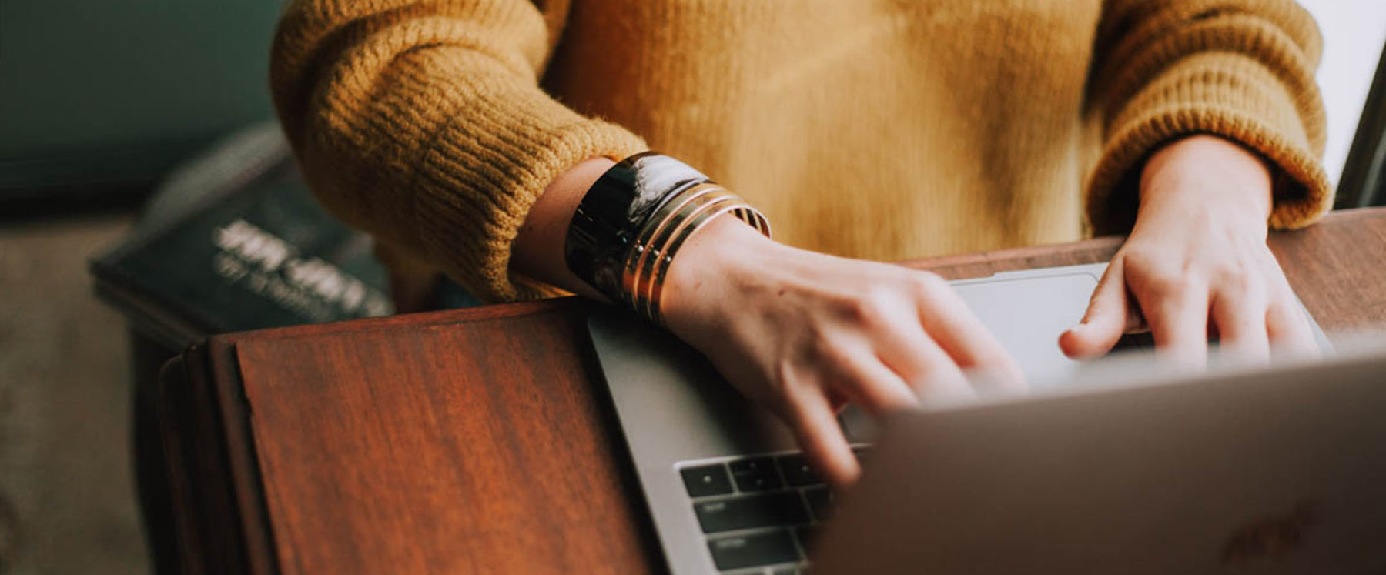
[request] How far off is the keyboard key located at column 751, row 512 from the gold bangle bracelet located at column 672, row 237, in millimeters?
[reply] Around 128 mm.
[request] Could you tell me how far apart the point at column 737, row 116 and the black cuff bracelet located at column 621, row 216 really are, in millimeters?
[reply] Around 206 mm.
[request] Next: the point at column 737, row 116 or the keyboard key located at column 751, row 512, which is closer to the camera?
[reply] The keyboard key located at column 751, row 512.
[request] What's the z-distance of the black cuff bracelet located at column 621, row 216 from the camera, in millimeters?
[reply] Around 569 mm.
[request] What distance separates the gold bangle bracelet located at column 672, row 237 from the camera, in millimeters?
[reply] Around 563 mm.
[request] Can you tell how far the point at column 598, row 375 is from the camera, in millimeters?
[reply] Around 540 mm.
